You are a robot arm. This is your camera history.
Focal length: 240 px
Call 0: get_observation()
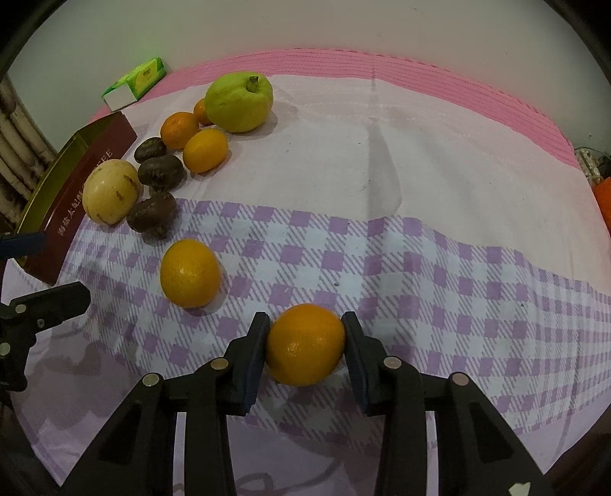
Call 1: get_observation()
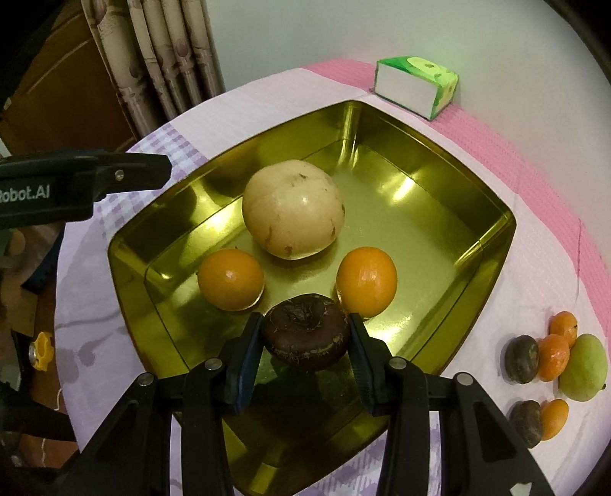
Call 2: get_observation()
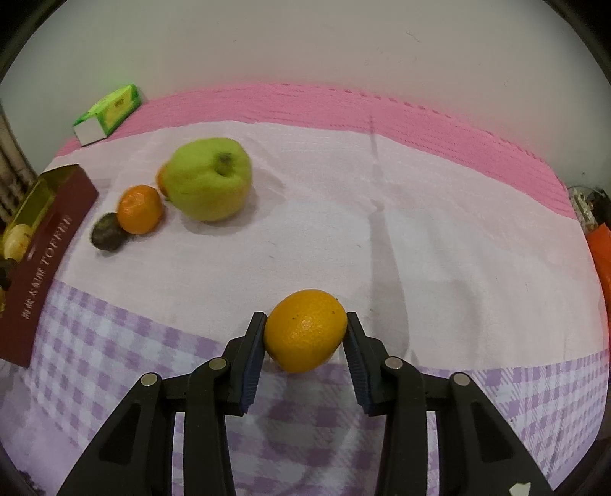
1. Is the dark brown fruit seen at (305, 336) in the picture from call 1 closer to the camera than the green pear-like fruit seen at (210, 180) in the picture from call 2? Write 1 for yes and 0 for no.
1
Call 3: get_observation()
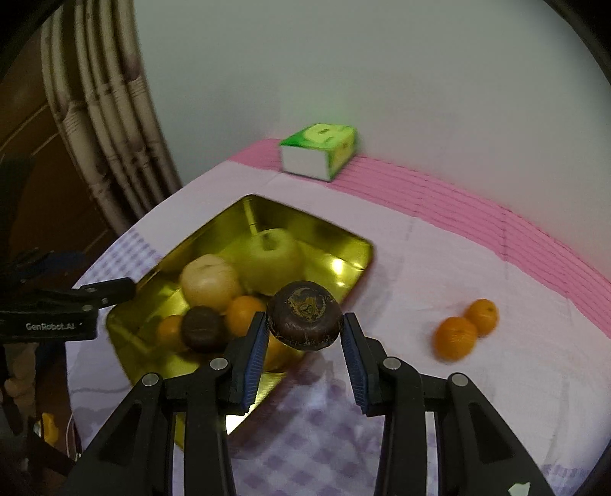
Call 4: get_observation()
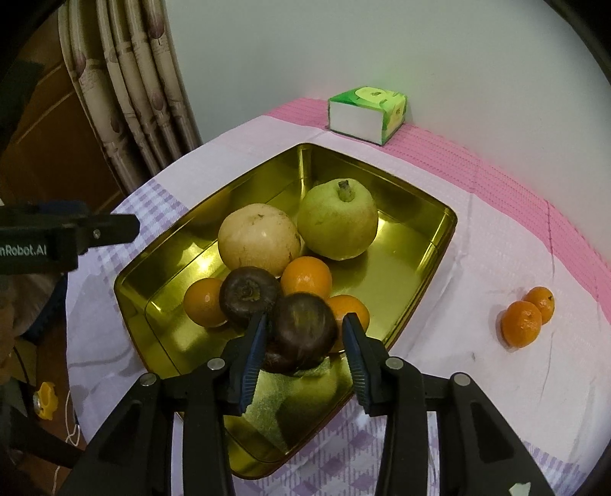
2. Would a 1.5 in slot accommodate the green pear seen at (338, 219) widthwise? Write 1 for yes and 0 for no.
0
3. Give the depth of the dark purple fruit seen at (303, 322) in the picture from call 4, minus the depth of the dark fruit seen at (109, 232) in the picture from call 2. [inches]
-1.3 in.
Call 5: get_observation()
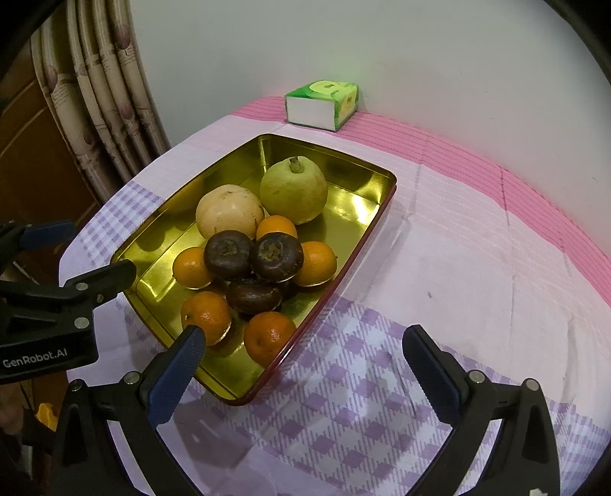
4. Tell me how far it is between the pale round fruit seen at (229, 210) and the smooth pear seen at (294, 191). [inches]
Approx. 2.2 in.
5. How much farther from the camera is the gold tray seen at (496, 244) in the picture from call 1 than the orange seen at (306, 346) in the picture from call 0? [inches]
1.6 in.
